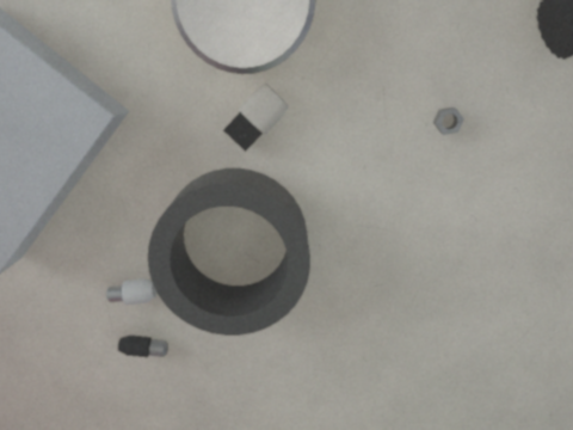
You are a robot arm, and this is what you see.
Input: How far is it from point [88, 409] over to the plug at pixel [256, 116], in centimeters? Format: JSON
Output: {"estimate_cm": 27.9}
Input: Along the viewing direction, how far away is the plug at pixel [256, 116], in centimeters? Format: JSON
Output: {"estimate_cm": 32.9}
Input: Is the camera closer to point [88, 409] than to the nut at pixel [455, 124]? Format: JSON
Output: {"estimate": false}
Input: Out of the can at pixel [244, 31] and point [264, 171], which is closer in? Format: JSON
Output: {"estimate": "can at pixel [244, 31]"}
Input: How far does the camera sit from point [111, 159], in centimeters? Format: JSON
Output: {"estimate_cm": 35.4}
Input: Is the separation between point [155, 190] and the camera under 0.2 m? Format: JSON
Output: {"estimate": false}
